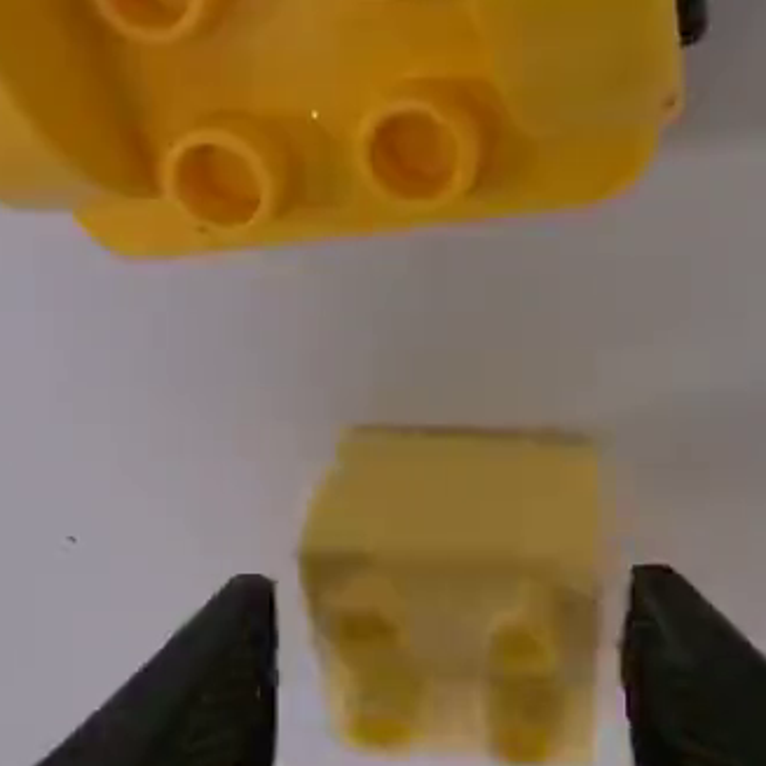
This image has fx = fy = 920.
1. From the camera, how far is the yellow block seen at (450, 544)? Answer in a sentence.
The yellow block seen at (450, 544) lies at roughly 3.7 inches from the camera.
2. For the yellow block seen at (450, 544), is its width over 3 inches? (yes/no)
no
